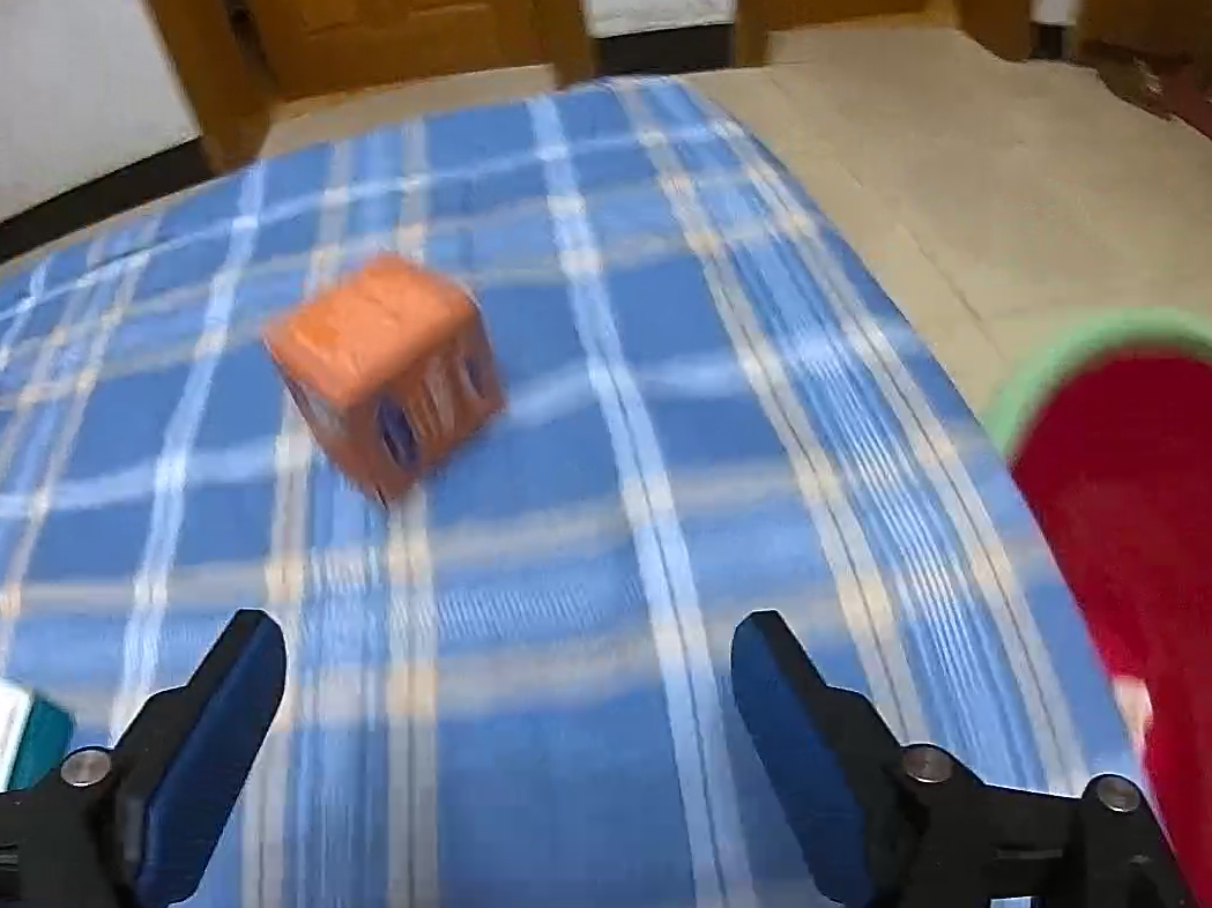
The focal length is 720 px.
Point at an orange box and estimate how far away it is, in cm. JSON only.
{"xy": [387, 376], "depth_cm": 17.7}
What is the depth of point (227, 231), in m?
0.319
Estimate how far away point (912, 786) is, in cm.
6.6
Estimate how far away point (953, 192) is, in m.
1.119
